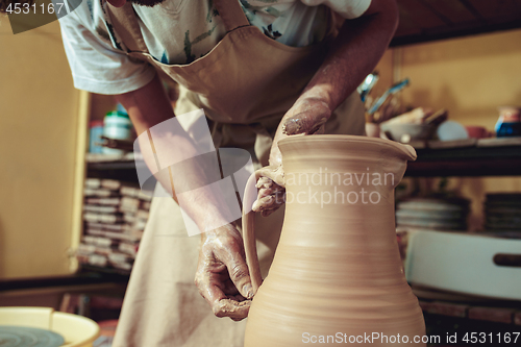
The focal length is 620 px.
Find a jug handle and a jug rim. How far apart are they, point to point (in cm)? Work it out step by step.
Jug handle: pixel (251, 232), depth ~ 81.5 cm
Jug rim: pixel (353, 139), depth ~ 72.7 cm
Gap in the image plane ~ 17.0 cm
Depth gap = 81.5 - 72.7 = 8.8 cm
Straight-line distance = sqrt(gap in the image plane**2 + depth gap**2) = sqrt(17.0**2 + 8.8**2) = 19.1 cm
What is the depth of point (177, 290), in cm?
111.5
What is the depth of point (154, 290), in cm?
113.7
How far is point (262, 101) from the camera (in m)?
1.037
